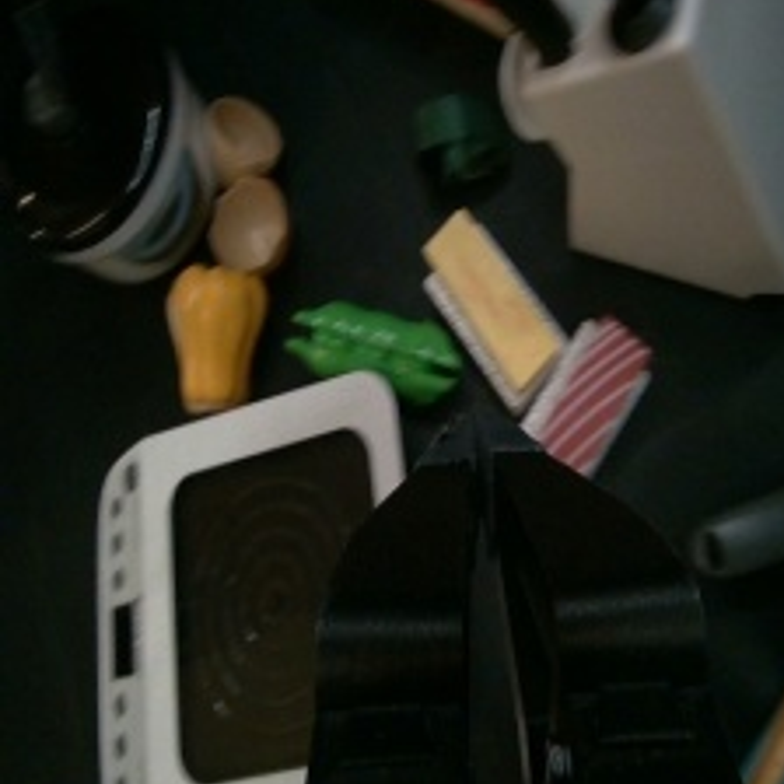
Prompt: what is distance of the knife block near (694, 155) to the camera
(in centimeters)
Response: Around 20.6 centimeters.

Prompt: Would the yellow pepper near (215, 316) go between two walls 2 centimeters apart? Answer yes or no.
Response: No.

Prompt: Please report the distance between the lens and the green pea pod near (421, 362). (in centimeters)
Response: Around 27.5 centimeters.

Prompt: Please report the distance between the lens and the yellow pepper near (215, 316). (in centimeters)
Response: Around 28.3 centimeters.

